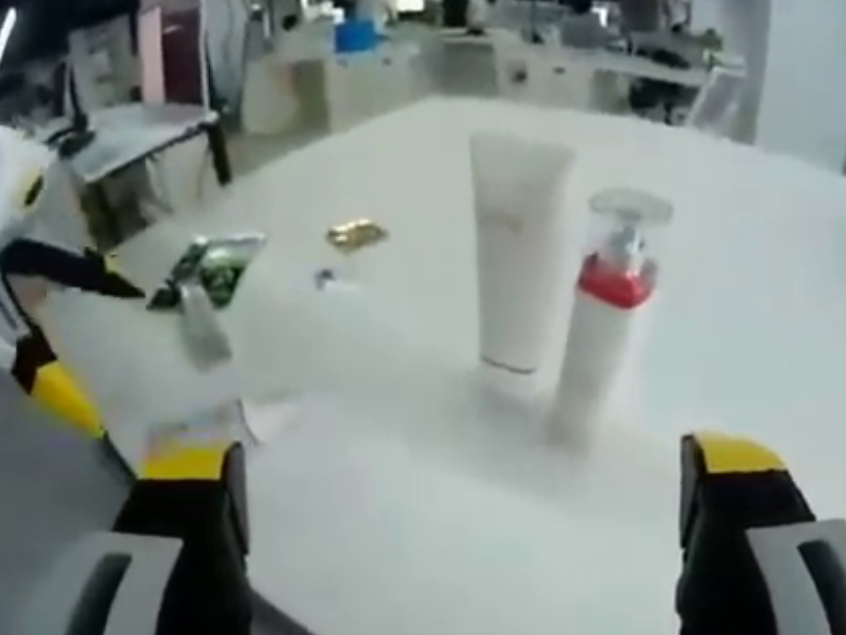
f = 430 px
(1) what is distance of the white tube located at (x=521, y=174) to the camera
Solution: 22.2 cm
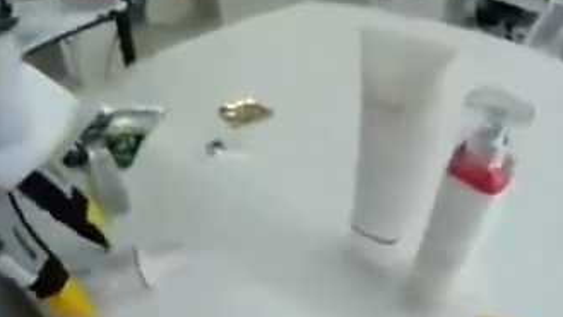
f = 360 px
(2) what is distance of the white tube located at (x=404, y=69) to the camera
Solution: 20.2 cm
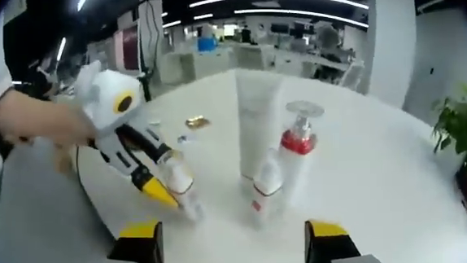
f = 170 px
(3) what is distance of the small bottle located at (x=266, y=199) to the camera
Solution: 19.0 cm
